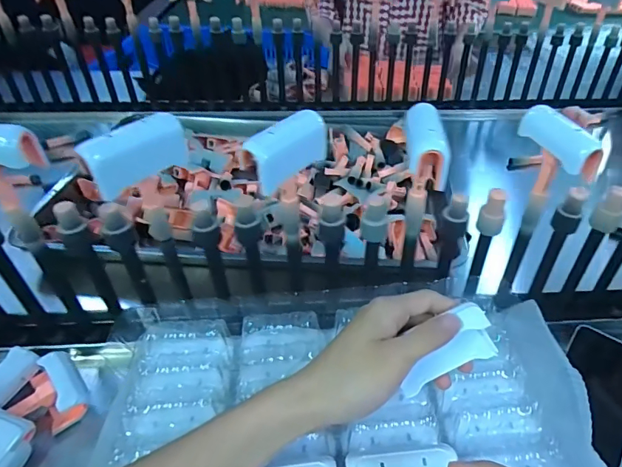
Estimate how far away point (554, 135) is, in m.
0.36
